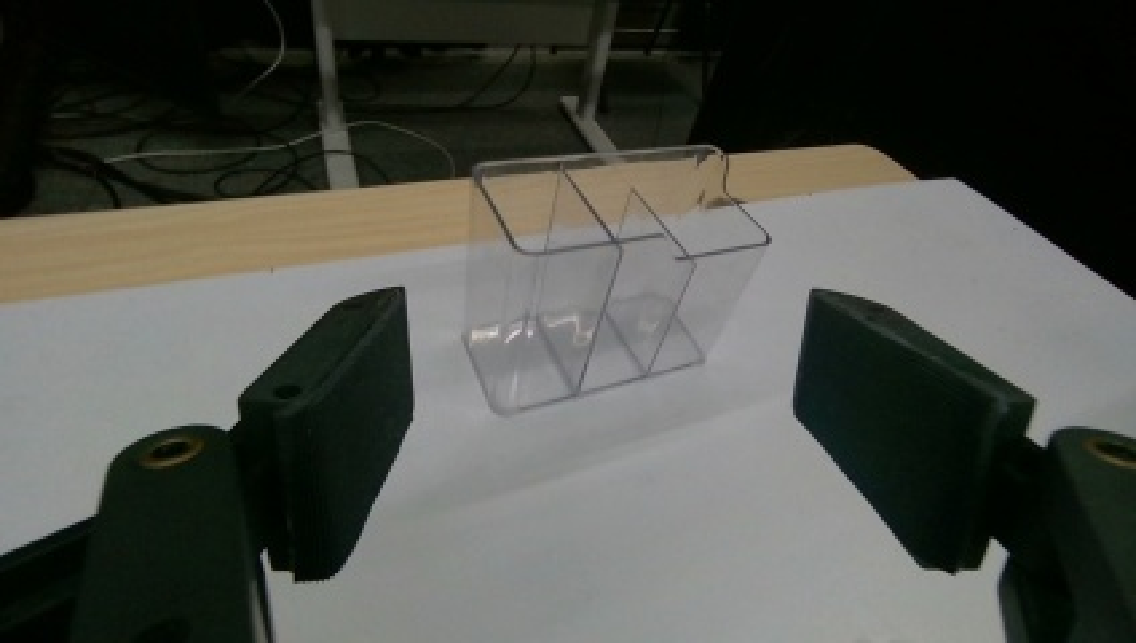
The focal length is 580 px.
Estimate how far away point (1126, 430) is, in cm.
34.8
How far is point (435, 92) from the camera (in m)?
1.902
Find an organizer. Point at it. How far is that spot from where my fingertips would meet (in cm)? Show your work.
Where the fingertips would meet: pixel (620, 355), depth ≈ 11.2 cm
Organizer: pixel (609, 282), depth ≈ 23.6 cm
Forward = object depth - fingertip depth = 23.6 - 11.2 = 12.4 cm
Right of the fingertips ≈ 0.7 cm
Down from the fingertips ≈ -2.2 cm
Distance = sqrt(forward^2 + right^2 + down^2) = sqrt(12.4^2 + 0.7^2 + (-2.2)^2) = 12.6 cm
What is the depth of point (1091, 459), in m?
0.064
